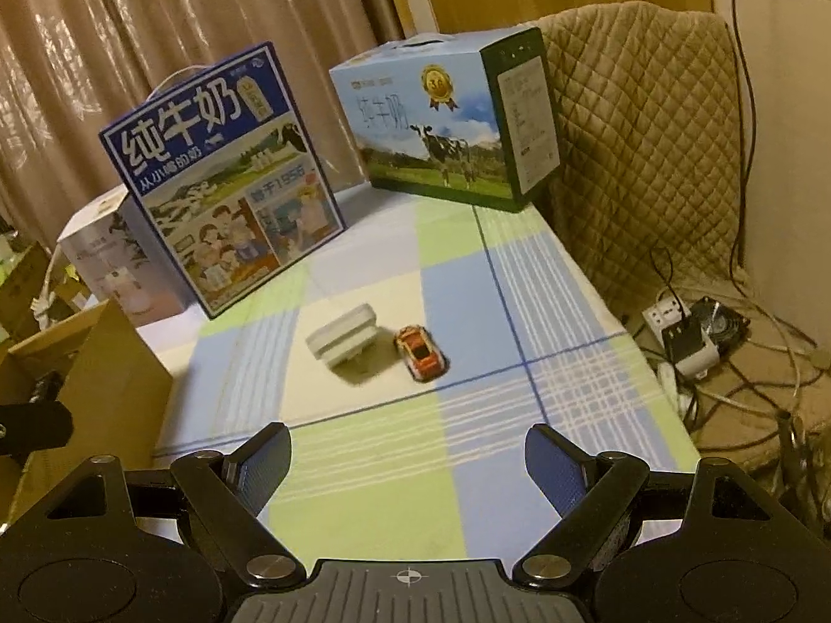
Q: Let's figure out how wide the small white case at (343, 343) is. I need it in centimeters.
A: 3 cm
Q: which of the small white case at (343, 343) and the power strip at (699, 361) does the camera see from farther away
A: the power strip
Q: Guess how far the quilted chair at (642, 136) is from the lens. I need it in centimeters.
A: 65 cm
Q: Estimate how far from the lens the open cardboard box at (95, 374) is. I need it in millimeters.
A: 368 mm
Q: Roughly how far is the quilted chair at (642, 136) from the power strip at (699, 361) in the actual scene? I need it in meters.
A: 0.37 m
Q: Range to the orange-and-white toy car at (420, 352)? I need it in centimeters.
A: 40 cm
